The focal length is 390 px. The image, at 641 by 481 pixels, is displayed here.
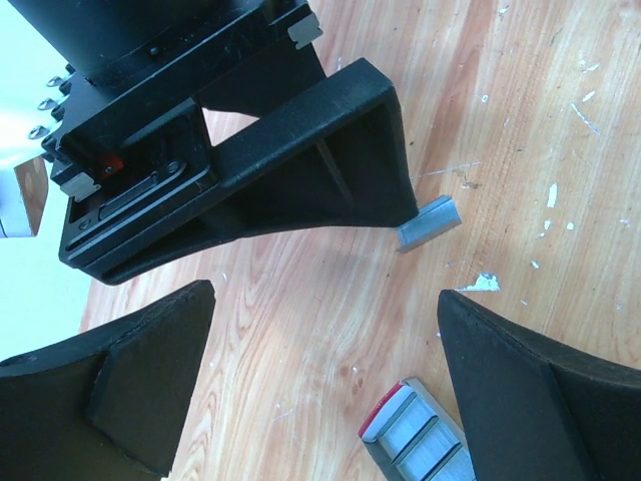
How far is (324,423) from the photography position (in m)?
0.20

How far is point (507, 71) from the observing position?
0.17 meters

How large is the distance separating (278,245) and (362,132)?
0.14 m

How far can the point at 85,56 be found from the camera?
110 mm

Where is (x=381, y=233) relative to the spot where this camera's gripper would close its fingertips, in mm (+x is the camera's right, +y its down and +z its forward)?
(28, -24, 50)

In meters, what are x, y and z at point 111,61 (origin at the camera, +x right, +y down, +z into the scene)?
(-0.061, -0.052, 0.110)

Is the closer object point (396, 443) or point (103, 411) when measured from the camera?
point (103, 411)

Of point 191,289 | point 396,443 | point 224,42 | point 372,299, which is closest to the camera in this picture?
point 224,42

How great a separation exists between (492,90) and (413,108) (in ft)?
0.13

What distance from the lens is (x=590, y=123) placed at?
14.1 centimetres

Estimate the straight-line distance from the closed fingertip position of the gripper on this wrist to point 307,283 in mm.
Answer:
81

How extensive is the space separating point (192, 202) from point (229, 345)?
0.19 m

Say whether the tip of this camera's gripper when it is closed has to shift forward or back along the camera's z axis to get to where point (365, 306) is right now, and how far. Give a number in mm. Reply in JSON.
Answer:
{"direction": "forward", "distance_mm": 49}

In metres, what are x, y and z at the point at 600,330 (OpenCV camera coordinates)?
(0.092, 0.029, 0.130)

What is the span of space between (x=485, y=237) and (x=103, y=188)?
0.463ft

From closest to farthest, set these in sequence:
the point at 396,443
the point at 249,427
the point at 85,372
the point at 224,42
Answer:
the point at 85,372 → the point at 224,42 → the point at 396,443 → the point at 249,427

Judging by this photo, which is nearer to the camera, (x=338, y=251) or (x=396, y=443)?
(x=396, y=443)

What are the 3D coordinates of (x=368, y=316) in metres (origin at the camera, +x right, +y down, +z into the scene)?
(0.021, 0.036, 0.196)

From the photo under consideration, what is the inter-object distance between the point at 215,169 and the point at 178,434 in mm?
80

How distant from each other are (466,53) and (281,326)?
17.7cm

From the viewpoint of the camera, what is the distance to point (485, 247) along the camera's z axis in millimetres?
161

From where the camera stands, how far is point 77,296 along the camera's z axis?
498 mm

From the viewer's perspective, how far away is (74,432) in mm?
69

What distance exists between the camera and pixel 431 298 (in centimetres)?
17.4

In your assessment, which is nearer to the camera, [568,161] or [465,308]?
[465,308]

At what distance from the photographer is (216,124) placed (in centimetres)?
33.6

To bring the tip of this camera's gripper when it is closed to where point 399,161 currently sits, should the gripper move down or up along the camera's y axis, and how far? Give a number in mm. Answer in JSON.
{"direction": "up", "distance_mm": 46}
